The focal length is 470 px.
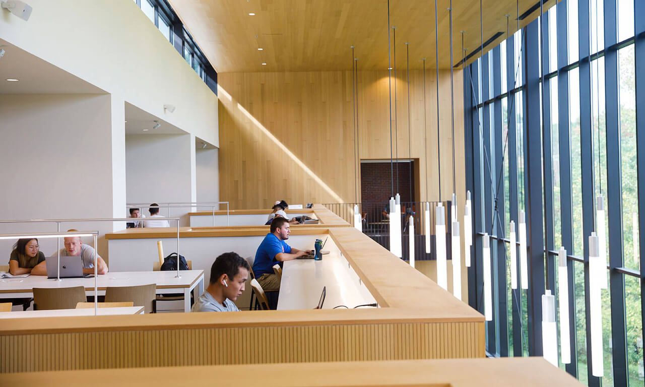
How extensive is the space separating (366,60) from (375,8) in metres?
3.37

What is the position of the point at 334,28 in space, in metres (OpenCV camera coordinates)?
(0.20, -2.75, 7.87)

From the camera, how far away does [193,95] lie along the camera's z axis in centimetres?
872

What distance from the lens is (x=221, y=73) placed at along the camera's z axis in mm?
11383

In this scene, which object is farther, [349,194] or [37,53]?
[349,194]

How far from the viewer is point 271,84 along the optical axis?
11422 mm

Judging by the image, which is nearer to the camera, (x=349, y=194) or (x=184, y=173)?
(x=184, y=173)

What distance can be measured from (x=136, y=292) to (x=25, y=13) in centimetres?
208

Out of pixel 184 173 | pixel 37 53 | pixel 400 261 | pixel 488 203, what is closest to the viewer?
pixel 400 261

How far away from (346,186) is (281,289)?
813cm

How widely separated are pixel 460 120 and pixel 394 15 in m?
4.88

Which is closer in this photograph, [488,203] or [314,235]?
[314,235]

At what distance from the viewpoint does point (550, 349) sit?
229cm

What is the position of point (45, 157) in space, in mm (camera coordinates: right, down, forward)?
(-2814, -360, 4785)

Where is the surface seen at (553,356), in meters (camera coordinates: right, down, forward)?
(1.13, 0.79, 2.30)

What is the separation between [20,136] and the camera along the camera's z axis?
15.6 feet

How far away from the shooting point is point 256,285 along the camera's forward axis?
11.5 ft

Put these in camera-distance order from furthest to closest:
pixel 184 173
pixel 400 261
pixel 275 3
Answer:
pixel 184 173 > pixel 275 3 > pixel 400 261

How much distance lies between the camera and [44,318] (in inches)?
63.4

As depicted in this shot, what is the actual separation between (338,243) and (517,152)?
5.90 metres

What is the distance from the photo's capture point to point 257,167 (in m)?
11.4

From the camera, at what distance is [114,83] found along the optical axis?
195 inches

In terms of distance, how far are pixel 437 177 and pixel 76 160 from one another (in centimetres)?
832
